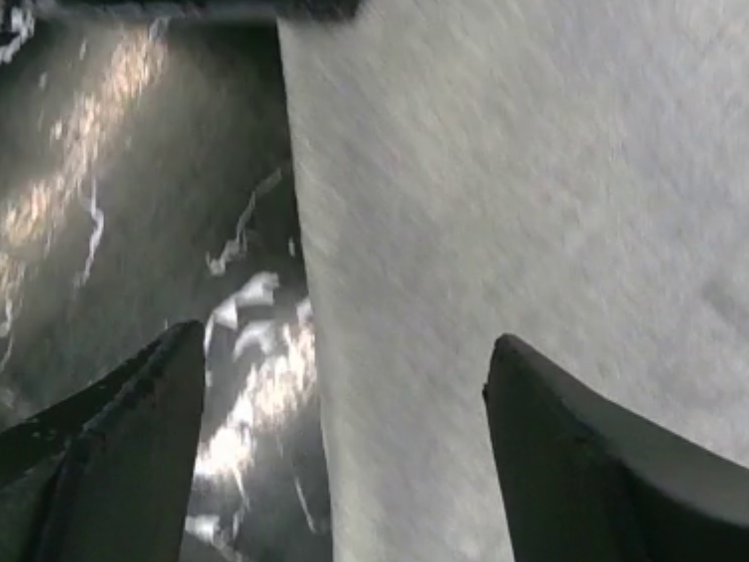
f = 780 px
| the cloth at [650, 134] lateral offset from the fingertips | 9.0 centimetres right |
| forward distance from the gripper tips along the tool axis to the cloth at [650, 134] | 8.9 centimetres |
